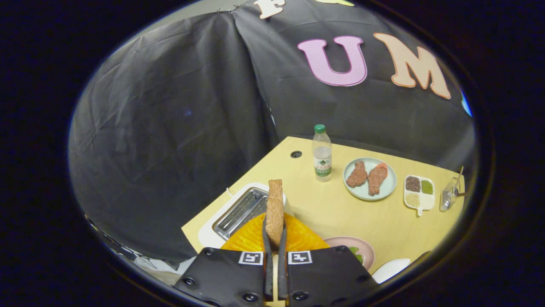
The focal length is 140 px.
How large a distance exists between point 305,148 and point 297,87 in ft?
1.171

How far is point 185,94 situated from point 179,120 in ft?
0.504

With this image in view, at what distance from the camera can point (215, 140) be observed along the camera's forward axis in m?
0.691

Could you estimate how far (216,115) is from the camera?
2.144 feet

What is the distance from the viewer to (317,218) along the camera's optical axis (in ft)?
1.181

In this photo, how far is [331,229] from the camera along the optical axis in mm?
318

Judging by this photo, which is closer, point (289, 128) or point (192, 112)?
point (192, 112)

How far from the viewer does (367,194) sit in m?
0.358

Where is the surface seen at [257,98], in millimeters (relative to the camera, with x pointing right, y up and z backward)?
(-111, 405, -745)

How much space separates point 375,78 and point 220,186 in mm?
1000

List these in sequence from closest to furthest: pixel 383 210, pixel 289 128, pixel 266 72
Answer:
pixel 383 210 → pixel 266 72 → pixel 289 128

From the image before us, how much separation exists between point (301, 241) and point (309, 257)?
0.025 m

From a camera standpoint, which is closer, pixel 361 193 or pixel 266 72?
pixel 361 193

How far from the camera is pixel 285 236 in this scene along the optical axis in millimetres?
92

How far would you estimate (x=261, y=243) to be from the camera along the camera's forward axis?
0.082 m

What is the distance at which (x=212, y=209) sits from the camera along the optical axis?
47.9 cm

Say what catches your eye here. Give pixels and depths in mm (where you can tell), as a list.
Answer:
- pale yellow table [340, 213]: 350 mm
- bottle [322, 152]: 393 mm
- pink plate [369, 251]
- toaster [238, 209]: 267 mm

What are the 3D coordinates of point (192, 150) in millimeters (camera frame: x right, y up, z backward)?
(-423, 50, -616)
